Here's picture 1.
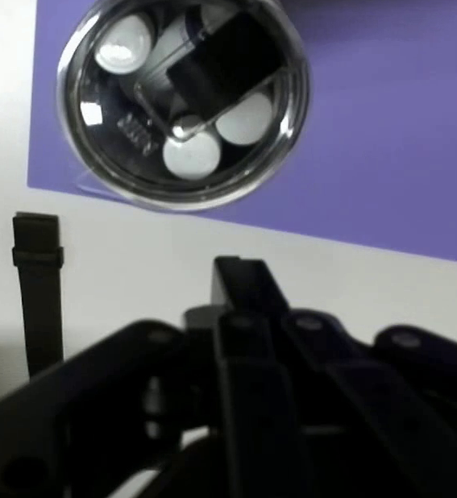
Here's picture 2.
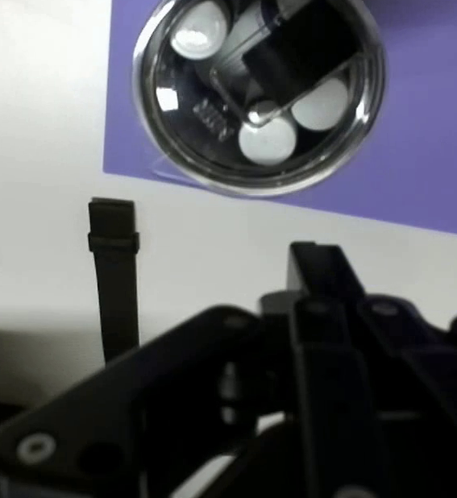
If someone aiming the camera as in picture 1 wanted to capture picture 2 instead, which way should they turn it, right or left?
left
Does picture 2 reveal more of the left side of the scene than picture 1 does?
yes
